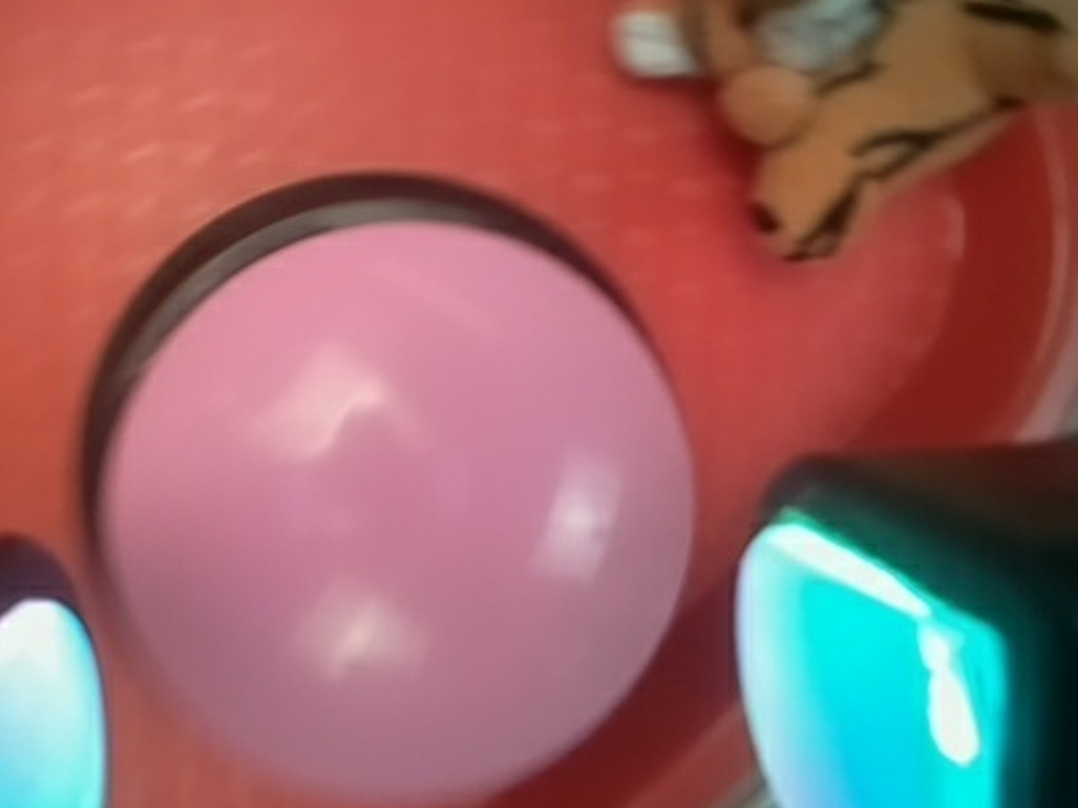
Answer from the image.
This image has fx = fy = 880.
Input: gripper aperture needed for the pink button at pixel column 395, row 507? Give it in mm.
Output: I'd put it at 70 millimeters.
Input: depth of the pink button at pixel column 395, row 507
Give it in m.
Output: Around 0.102 meters.
